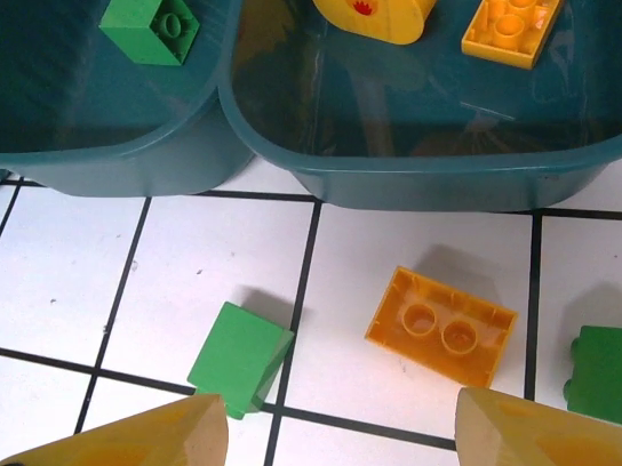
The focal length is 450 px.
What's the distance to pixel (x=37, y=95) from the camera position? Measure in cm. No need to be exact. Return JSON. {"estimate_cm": 28}
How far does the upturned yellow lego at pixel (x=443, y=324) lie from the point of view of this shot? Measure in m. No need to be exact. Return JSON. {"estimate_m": 0.17}
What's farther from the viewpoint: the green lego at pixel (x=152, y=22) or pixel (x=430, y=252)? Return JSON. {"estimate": "green lego at pixel (x=152, y=22)"}
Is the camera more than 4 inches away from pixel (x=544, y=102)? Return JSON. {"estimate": true}
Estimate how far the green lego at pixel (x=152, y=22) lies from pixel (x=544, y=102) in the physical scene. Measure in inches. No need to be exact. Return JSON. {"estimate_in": 8}
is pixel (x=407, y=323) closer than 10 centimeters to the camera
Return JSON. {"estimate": false}
